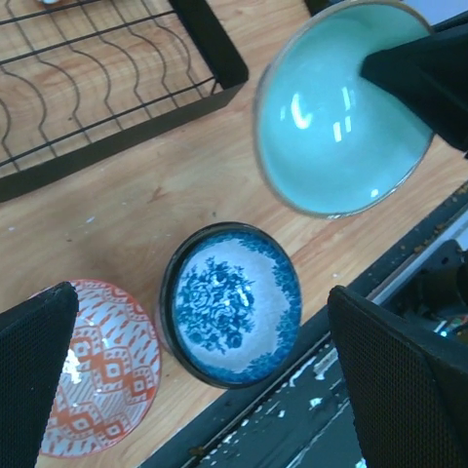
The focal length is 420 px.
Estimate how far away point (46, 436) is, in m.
0.28
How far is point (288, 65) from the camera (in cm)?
21.9
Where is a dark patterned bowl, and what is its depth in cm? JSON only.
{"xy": [230, 292], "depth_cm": 37.8}
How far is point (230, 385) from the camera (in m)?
0.31
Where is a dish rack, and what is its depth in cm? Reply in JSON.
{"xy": [58, 82], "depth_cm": 42.7}
